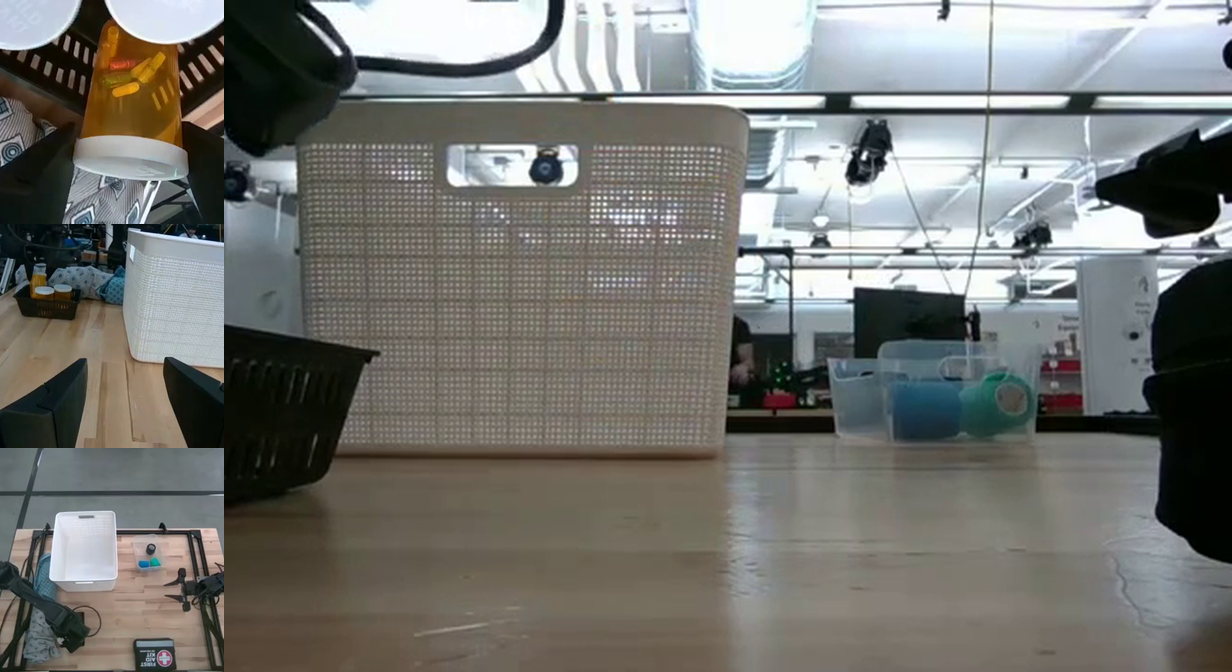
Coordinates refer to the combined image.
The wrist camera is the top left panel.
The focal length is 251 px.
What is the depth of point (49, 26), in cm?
7.5
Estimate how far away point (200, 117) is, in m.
0.211
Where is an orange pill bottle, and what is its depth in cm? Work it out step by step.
Position in the image: (133, 96)
Edges: (89, 93), (180, 114)
Apparent size = √((180 − 89)² + (114 − 93)²) = 93 px
Physical size ≈ 3.5 cm
Distance = focal length × physical size ÷ apparent size = 251 × 3.5 ÷ 93 = 9.4 cm
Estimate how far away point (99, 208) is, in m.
0.157
